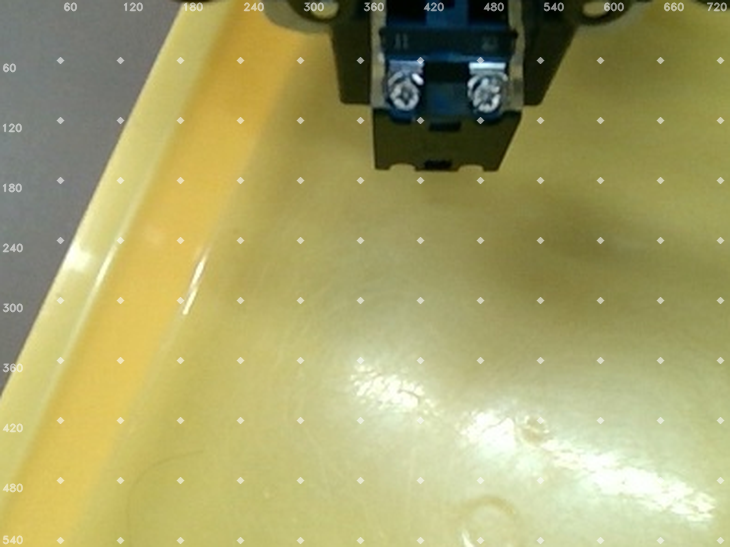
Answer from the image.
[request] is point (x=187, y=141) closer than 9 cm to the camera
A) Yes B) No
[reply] B)
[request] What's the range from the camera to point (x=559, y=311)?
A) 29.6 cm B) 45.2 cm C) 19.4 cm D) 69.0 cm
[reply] C)
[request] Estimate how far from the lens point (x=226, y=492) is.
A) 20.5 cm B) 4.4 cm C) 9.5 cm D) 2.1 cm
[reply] A)
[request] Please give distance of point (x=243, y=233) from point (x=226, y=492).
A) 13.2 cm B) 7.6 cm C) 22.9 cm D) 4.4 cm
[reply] B)
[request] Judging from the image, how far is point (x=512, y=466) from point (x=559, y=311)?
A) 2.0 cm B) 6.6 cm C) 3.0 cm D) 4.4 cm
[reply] D)
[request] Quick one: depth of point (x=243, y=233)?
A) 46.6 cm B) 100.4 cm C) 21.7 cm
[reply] C)
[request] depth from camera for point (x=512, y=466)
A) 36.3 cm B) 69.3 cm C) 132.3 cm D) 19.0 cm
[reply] D)
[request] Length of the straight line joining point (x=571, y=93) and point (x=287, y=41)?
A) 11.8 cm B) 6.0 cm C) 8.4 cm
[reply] C)
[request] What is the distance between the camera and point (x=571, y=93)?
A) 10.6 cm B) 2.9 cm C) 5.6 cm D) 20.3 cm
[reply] D)
